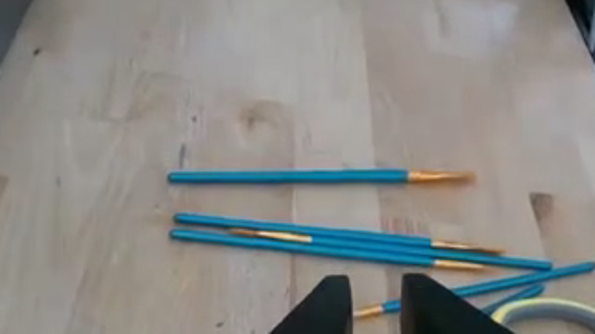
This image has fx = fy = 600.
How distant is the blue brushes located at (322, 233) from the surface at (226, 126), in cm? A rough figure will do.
about 9 centimeters

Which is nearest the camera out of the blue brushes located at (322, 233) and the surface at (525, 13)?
the blue brushes located at (322, 233)

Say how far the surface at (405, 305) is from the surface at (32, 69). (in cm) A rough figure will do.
about 30 centimeters

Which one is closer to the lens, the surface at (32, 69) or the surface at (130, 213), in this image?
the surface at (130, 213)

